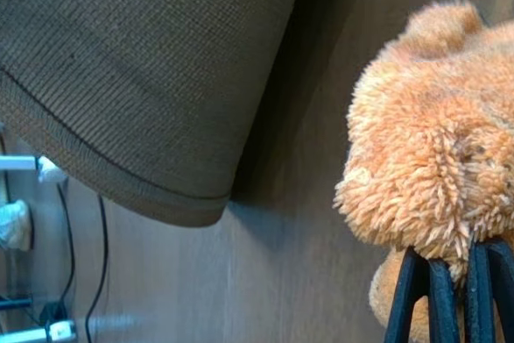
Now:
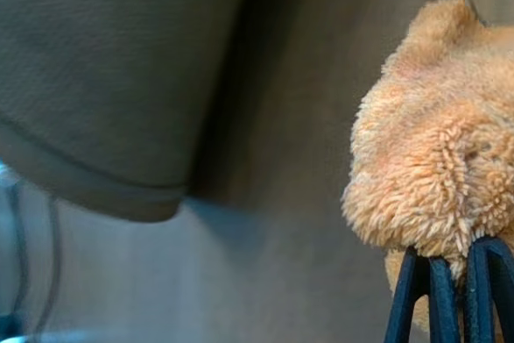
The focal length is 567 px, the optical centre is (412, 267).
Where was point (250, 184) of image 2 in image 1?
[290, 195]
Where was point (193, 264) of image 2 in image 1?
[237, 262]
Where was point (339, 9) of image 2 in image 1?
[370, 49]
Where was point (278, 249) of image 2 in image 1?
[314, 253]
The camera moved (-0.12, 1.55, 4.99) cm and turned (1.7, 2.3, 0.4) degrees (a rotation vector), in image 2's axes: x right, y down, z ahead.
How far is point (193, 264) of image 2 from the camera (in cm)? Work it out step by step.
Match in image 1: (237, 262)
Lens distortion: small
With the camera's turn undone = (237, 262) rotated by (-1.7, -2.3, -0.4) degrees = (212, 280)
Disparity in x = 212 - 193 = 19 px
Pixels from centre = 212 - 412 = -200 px
Depth = (focal length · move right - pixels from centre · move ahead) / disparity = (567 · (-0.12) - (-200) · 4.99) / 19 = (-68.04 - (-998)) / 19 = 929.96 / 19 = 48.9 cm
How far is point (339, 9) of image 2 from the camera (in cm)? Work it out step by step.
Match in image 1: (370, 49)
Lens distortion: small
With the camera's turn undone = (370, 49) rotated by (-1.7, -2.3, -0.4) degrees = (346, 68)
Disparity in y = 68 - 9 = 59 px
Pixels from centre = 68 - 267 = -199 px
Depth = (focal length · move down - pixels from centre · move ahead) / disparity = (567 · 1.55 - (-199) · 4.99) / 59 = (878.85 - (-993.01)) / 59 = 1871.86 / 59 = 31.7 cm
